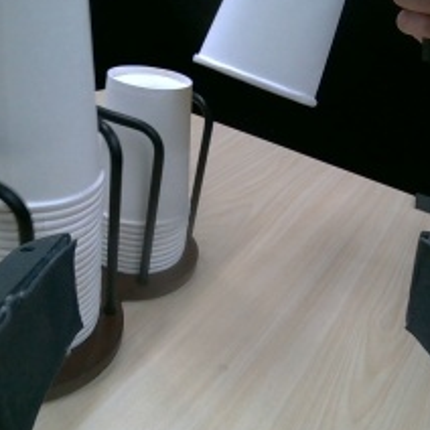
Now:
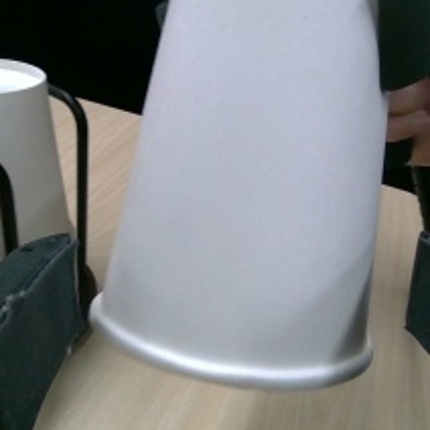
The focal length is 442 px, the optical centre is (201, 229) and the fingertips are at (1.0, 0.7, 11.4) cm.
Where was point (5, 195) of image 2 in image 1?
[158, 160]
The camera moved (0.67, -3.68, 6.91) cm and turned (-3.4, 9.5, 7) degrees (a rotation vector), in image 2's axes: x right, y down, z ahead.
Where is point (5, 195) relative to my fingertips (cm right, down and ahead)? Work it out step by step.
Match in image 1: (158, 160)
Lens distortion: small
Corrected for the turn = (158, 160) rotated by (3.4, -9.5, -7) degrees = (71, 141)
Disparity in x = 71 − 5 = 66 px
Pixels from centre = 71 − 201 = -130 px
Depth = (focal length × move right − pixels from centre × move ahead) / disparity = (442 × 0.67 − (-130) × 6.91) / 66 = (296.14 − (-898.3)) / 66 = 1194.44 / 66 = 18.1 cm
Right of the camera = (x − centre x) × depth / focal length = (5 − 201) × 18.1 / 442 = -8.0 cm
Down from the camera = (y − centre y) × depth / focal length = (195 − 229) × 18.1 / 442 = -1.4 cm
From the fingertips = (right, down, depth) − fingertips = (-8.0, -1.4, 18.1) − (1.0, 0.7, 11.4) = (-9.0, -2.1, 6.7) cm
If I closed now, would that point be between the fingertips? no
